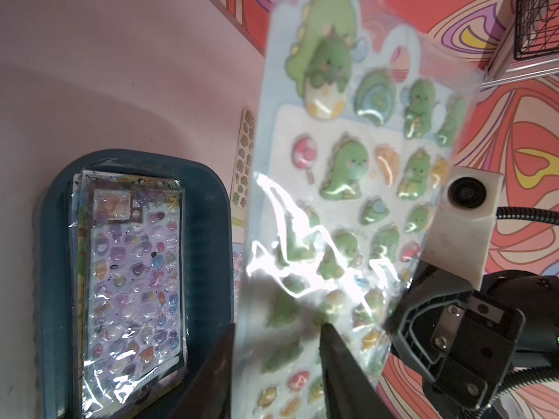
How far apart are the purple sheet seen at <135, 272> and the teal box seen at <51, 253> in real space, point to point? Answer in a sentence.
I get 6.7cm.
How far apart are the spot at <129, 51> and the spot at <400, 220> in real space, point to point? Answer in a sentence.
I get 29.7cm.
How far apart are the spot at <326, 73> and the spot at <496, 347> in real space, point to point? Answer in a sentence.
I get 18.5cm.
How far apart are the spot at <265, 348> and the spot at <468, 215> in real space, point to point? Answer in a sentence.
I get 17.1cm.
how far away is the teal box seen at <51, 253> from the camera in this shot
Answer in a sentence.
That's 16.6cm.
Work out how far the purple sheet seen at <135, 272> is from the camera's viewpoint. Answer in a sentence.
I'd say 22.2cm.
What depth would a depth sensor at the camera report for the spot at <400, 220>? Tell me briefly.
Estimated at 9.9cm.
